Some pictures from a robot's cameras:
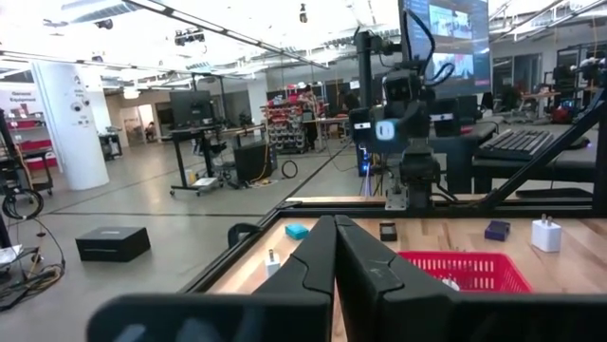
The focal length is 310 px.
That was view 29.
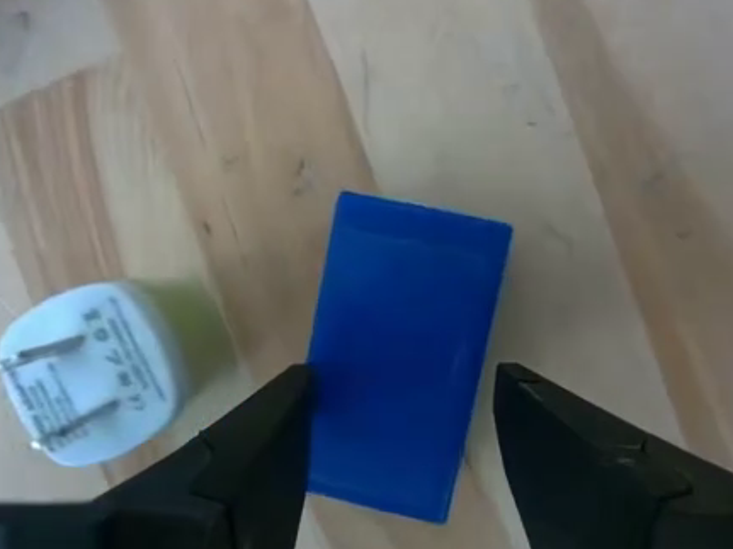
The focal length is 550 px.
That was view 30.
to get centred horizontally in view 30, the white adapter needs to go right.
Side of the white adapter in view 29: right.
